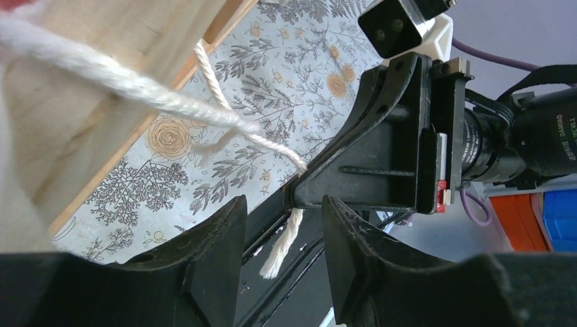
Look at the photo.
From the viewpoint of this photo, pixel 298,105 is 15.0 inches away.
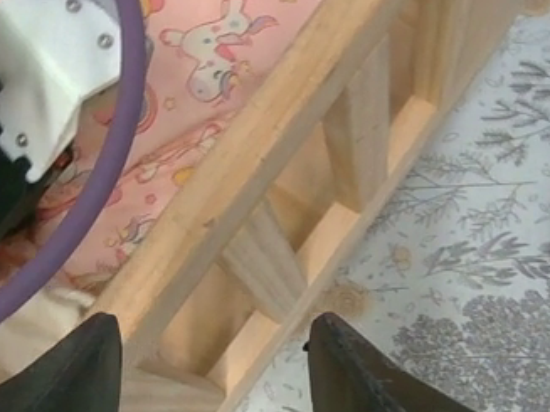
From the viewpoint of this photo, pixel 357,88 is 10.4 inches away.
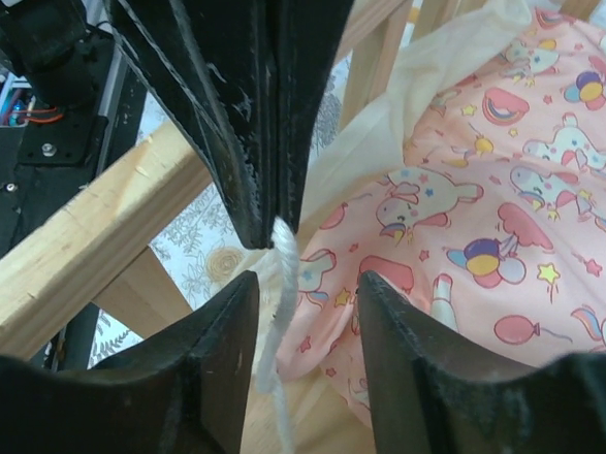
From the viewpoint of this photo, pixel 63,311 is 5.2 inches away.
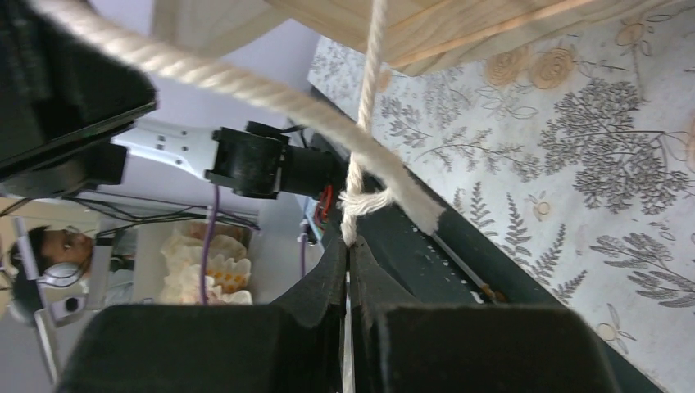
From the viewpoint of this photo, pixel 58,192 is 7.9 inches away.
